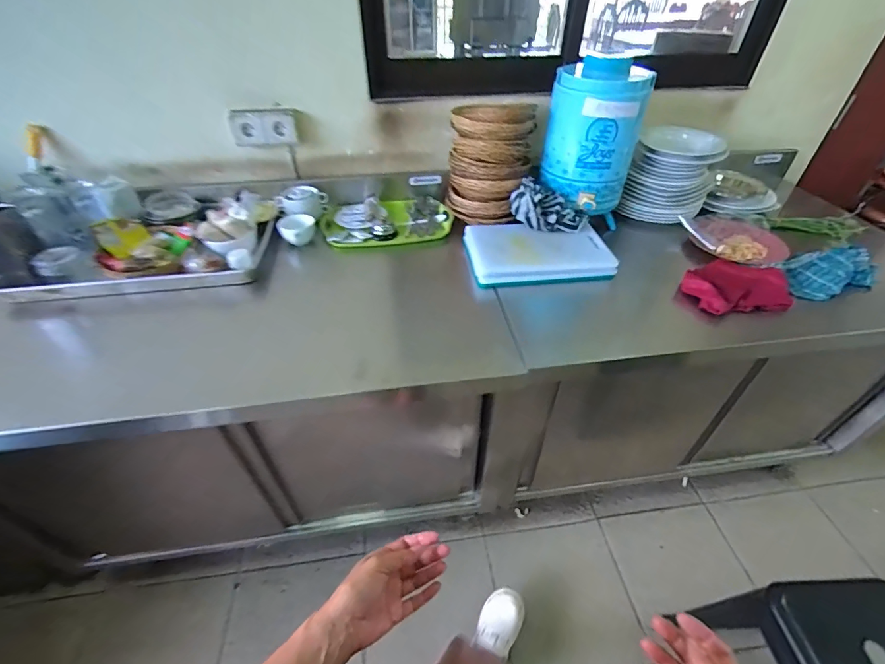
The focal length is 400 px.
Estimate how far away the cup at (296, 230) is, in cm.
111.1
